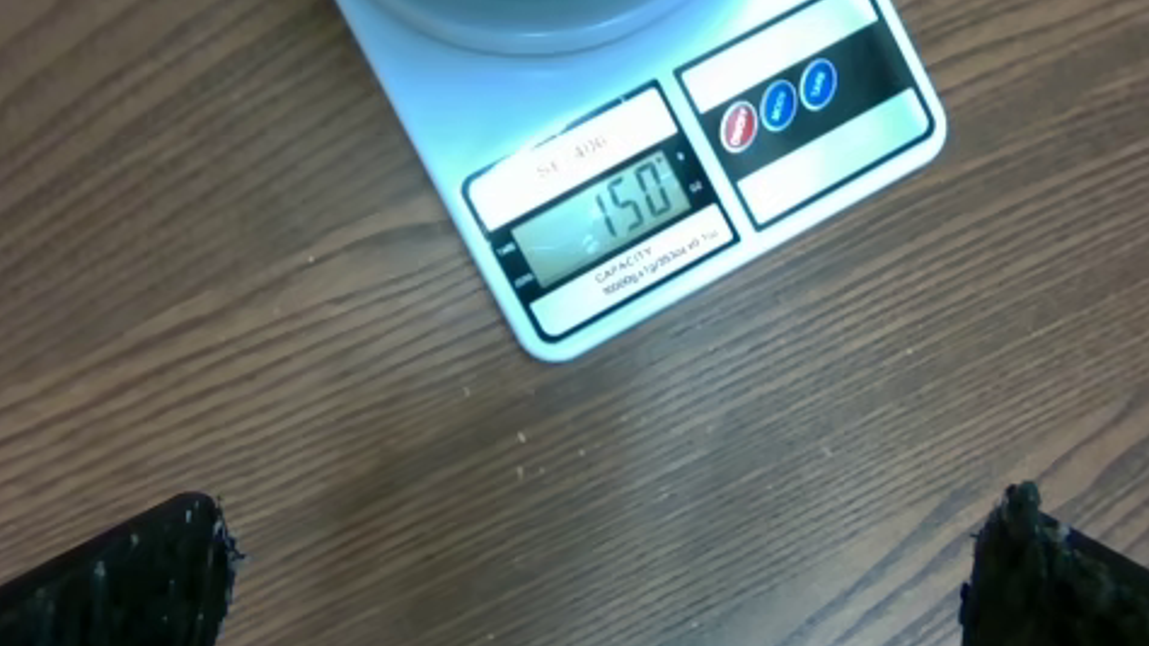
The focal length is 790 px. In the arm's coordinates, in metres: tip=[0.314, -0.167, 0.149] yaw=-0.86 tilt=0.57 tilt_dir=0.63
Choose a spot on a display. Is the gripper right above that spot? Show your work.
Display: at (630, 202)
Going straight down, the gripper lands at: (585, 427)
Offset right in the image ≈ 0.012 m
Offset up in the image ≈ 0.069 m
Image right, in the arm's axes = (cos(yaw), sin(yaw)) = (cos(-0.86), sin(-0.86)) = (0.652, -0.758)
Image up, in the arm's axes = (-sin(yaw), cos(yaw)) = (0.758, 0.652)
Move = offset right · image right + offset up · image up = 0.012 · (0.652, -0.758) + 0.069 · (0.758, 0.652) = (0.060, 0.036) m
New position = tip + move = (0.314, -0.167) + (0.060, 0.036) = (0.374, -0.131) m
Distance to move = √(0.060² + 0.036²) = 0.070 m
Lined up (within 0.02 m)? 0.070 ≥ 0.02, so no
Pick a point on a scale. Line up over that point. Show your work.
Scale: at (651, 124)
Going straight down, the gripper lands at: (585, 427)
Offset right in the image ≈ 0.019 m
Offset up in the image ≈ 0.092 m
Image right, in the arm's axes = (cos(yaw), sin(yaw)) = (cos(-0.86), sin(-0.86)) = (0.652, -0.758)
Image up, in the arm's axes = (-sin(yaw), cos(yaw)) = (0.758, 0.652)
Move = offset right · image right + offset up · image up = 0.019 · (0.652, -0.758) + 0.092 · (0.758, 0.652) = (0.082, 0.046) m
New position = tip + move = (0.314, -0.167) + (0.082, 0.046) = (0.396, -0.121) m
Distance to move = √(0.082² + 0.046²) = 0.094 m
Lined up already (within 0.02 m)? 0.094 ≥ 0.02, so no
